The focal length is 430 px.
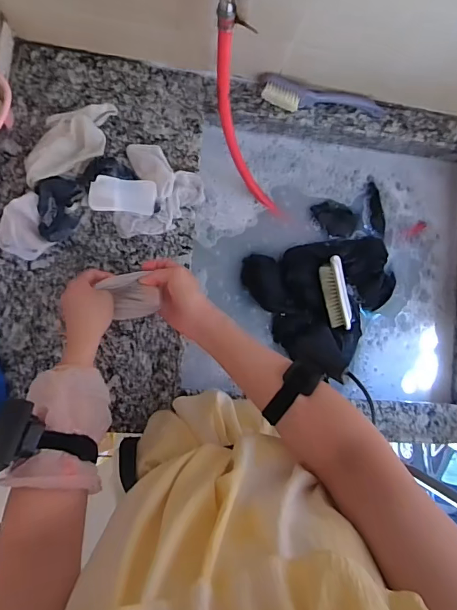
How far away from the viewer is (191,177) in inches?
27.20

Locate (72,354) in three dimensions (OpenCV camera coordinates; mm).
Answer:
(-193, 62, 529)

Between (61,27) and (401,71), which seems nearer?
(61,27)

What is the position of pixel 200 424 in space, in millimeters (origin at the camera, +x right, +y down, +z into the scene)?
(-36, 155, 557)

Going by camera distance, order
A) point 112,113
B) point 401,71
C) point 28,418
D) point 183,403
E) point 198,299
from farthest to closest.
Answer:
point 401,71 → point 112,113 → point 183,403 → point 198,299 → point 28,418

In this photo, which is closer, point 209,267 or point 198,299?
point 198,299

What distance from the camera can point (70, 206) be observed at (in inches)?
25.97

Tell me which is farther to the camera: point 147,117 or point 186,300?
point 147,117

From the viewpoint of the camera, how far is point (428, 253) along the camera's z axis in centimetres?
90.2

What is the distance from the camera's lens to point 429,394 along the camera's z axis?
88.0cm

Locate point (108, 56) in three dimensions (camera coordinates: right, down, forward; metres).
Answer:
(-0.196, -0.405, 0.696)

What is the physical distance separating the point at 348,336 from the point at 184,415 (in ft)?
1.259

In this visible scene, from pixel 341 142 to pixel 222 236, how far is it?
31.2 centimetres

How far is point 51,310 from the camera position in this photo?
0.657 meters

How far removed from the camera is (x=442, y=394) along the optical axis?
88.9 cm

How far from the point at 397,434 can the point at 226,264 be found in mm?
436

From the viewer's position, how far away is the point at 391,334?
2.896 ft

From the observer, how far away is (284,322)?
836 mm

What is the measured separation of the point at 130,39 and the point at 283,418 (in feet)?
2.010

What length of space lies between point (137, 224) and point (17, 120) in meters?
0.244

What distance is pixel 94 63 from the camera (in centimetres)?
68.9

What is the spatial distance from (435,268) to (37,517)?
2.758 ft

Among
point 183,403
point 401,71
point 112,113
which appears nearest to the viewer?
point 183,403
